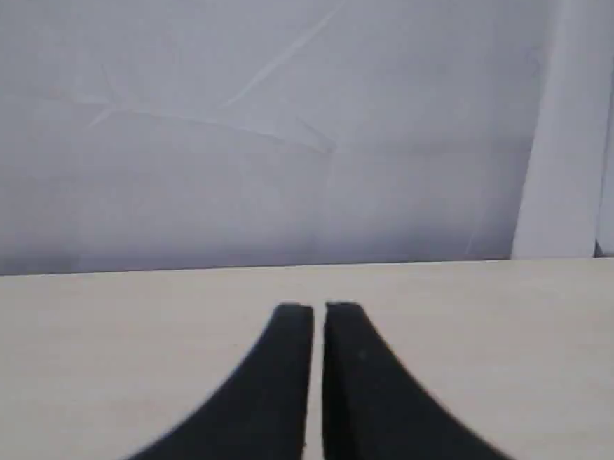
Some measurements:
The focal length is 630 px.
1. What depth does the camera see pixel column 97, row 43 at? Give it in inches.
25.3 in
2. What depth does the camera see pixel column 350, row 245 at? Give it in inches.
29.5 in
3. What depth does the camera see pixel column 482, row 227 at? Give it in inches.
29.7 in
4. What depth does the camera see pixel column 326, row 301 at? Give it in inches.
25.1 in
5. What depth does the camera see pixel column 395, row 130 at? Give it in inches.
27.7 in
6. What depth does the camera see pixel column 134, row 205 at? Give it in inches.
27.9 in
